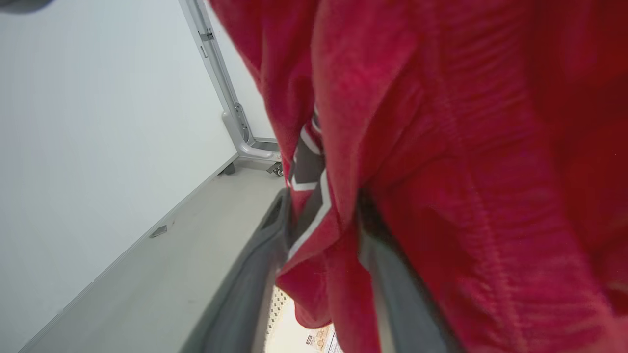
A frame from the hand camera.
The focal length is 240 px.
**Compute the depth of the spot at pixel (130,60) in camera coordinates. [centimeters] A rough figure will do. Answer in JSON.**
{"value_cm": 59}

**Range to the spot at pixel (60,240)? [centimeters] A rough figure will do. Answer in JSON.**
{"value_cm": 51}

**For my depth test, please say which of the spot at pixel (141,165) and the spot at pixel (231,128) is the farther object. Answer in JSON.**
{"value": "spot at pixel (231,128)"}

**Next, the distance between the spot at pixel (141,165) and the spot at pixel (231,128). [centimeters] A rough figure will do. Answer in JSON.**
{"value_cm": 33}

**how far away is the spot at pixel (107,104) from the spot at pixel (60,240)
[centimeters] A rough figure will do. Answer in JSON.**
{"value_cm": 33}

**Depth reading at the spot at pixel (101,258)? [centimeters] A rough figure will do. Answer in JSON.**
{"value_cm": 59}

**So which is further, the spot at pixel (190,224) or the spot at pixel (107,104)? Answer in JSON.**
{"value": "spot at pixel (190,224)"}

